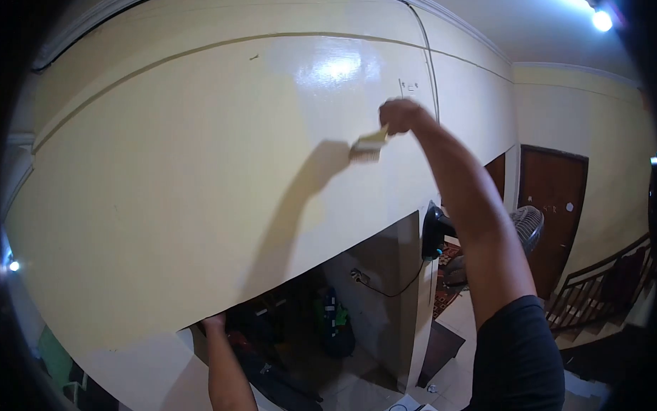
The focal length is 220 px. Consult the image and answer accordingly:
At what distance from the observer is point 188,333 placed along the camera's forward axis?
46.7cm

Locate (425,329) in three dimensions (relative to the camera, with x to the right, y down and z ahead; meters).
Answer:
(0.623, 0.802, 1.140)

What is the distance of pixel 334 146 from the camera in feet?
1.767

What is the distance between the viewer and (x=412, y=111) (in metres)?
0.353

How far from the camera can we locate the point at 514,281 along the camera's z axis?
0.154 meters

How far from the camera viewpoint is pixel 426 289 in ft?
3.129

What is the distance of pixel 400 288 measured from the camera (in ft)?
3.535

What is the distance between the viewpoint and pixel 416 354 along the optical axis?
1204 millimetres

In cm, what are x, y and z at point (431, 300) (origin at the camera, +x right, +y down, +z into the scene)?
(56.6, 52.1, 102.3)

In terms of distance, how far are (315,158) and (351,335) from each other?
7.315ft

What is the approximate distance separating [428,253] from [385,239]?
22.9 cm

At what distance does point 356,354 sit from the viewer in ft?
6.828

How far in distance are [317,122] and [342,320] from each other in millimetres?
2127

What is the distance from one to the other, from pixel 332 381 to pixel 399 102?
288.1cm

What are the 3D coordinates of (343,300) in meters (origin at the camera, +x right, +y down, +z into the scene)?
(0.148, 0.979, 2.100)

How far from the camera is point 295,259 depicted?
54.0 centimetres
